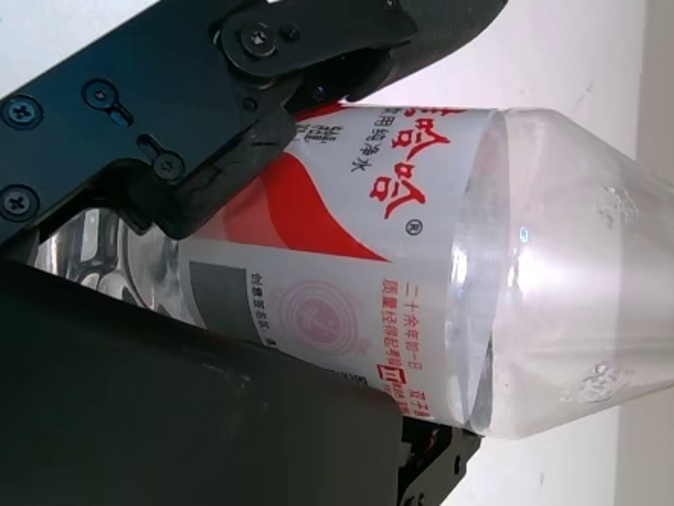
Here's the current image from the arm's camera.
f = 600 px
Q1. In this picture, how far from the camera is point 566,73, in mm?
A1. Approximately 519 mm

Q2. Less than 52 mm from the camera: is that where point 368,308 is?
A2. No

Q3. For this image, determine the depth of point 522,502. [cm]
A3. Approximately 39.9 cm

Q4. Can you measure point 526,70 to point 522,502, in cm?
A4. Approximately 30.9 cm

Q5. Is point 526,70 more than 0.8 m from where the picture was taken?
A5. No

